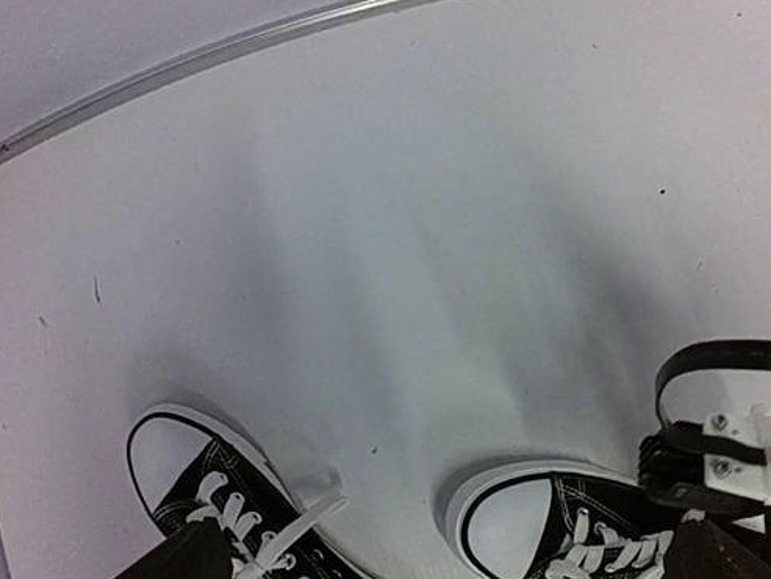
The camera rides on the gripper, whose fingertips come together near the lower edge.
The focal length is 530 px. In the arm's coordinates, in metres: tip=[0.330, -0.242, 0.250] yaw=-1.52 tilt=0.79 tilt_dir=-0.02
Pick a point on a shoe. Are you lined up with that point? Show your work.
Shoe: pixel (570, 532)
Spot straight below the gripper: (430, 494)
Offset right in the image ≈ 0.082 m
Offset up in the image ≈ -0.024 m
Image right, in the arm's axes = (cos(yaw), sin(yaw)) = (cos(-1.52), sin(-1.52)) = (0.051, -0.999)
Image up, in the arm's axes = (-sin(yaw), cos(yaw)) = (0.999, 0.051)
Move = offset right * image right + offset up * image up = 0.082 * (0.051, -0.999) + (-0.024) * (0.999, 0.051) = (-0.020, -0.083) m
Target = tip + move = (0.330, -0.242) + (-0.020, -0.083) = (0.310, -0.325) m
Length of the move = sqrt((-0.020)^2 + (-0.083)^2) = 0.085 m
Lined up (within 0.02 m)? 0.085 >= 0.02, so no
